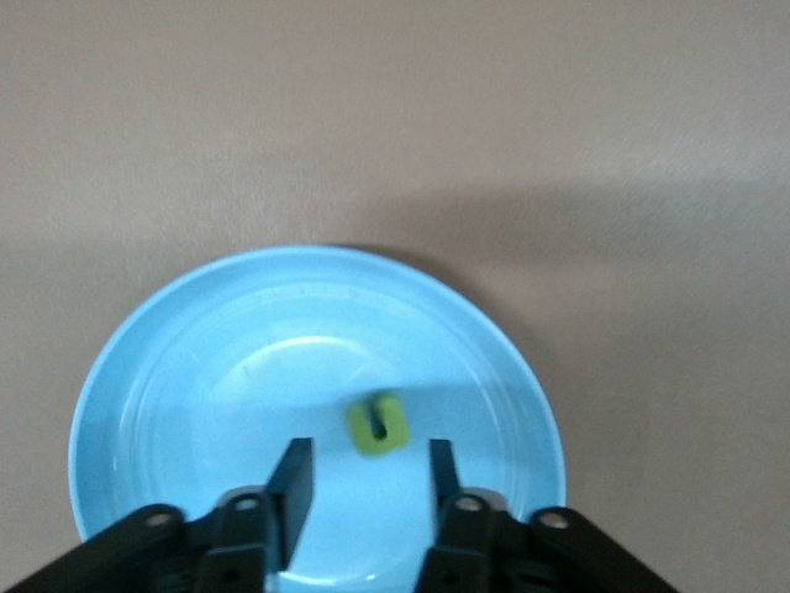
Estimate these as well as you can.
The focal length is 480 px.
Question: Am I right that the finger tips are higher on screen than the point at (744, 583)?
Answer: yes

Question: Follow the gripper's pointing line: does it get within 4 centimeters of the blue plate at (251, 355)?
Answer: no

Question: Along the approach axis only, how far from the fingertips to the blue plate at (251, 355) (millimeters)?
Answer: 40 millimeters

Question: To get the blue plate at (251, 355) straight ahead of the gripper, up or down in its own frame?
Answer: up

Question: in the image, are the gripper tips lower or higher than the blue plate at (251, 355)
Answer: lower

